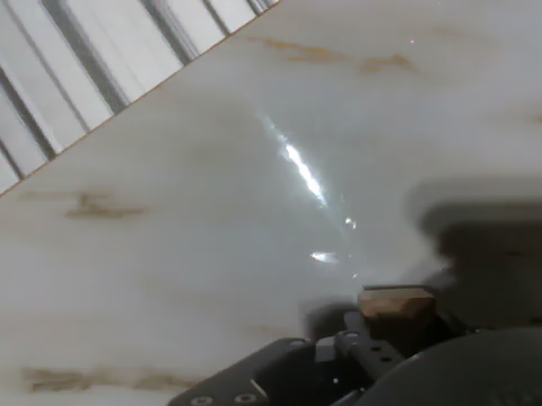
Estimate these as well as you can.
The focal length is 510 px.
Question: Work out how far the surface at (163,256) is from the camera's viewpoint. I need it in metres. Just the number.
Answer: 0.266

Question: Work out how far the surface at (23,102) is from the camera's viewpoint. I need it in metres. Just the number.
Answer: 0.279

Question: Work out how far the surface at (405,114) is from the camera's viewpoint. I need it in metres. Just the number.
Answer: 0.241

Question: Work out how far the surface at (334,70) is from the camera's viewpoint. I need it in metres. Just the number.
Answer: 0.247

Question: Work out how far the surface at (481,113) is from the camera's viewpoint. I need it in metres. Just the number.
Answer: 0.235

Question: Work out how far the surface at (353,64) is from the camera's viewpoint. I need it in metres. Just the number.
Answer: 0.245

